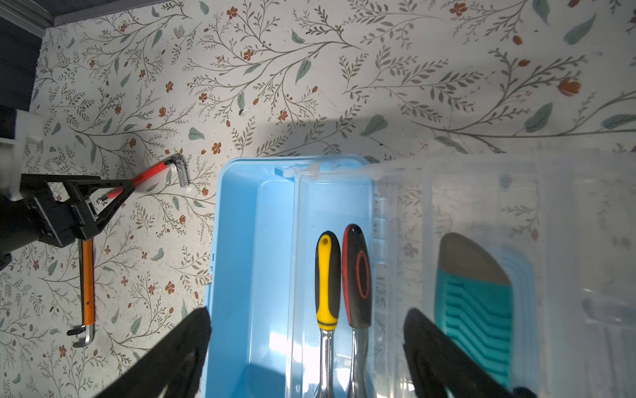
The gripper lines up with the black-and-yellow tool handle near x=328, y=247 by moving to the right.
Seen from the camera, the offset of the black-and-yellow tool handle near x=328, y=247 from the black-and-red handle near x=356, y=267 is 0.019 m left, 0.011 m up and 0.009 m forward.
